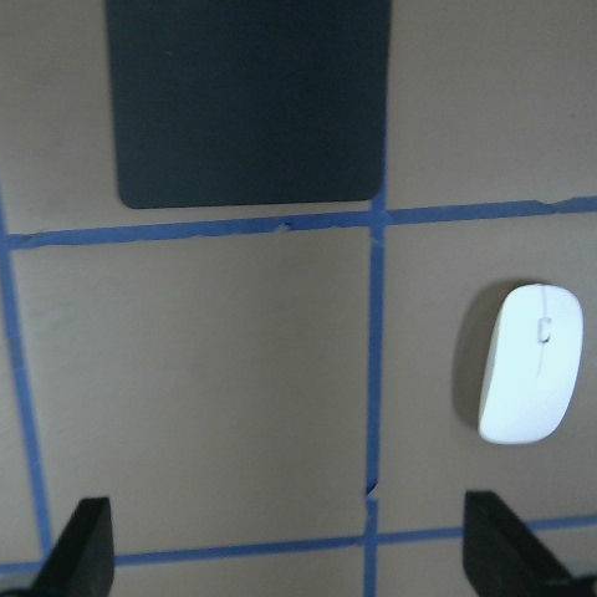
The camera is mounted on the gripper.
[request] How far should the end effector advance along its axis to be level with the mouse? A rough figure will do.
[reply] 212mm
[request] How much should the hand move in the plane normal to the approach direction to point right at the mouse? A rough figure will do.
[reply] 179mm to the right, 17mm up
